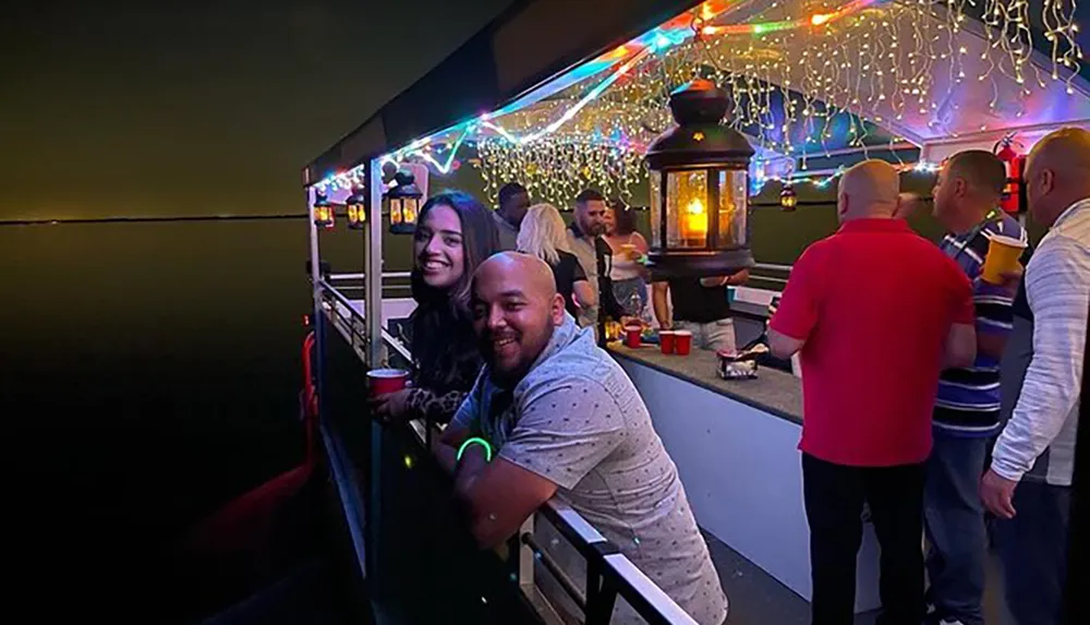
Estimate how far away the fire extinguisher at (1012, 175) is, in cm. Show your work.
Edge pixels: (1006, 136), (1017, 214)
Physical size ≈ 37.9 cm
Size in pixels = √((1017 - 1006)² + (214 - 136)²) = 79 px
Focal length ≈ 860 px
Distance = focal length · physical size / size in pixels = 860 · 37.9 / 79 = 412.6 cm
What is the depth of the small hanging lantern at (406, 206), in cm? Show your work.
Edge pixels: (408, 173), (396, 233)
Physical size ≈ 37.3 cm
Size in pixels = √((408 - 396)² + (233 - 173)²) = 61 px
Distance = focal length · physical size / size in pixels = 860 · 37.3 / 61 = 525.9 cm
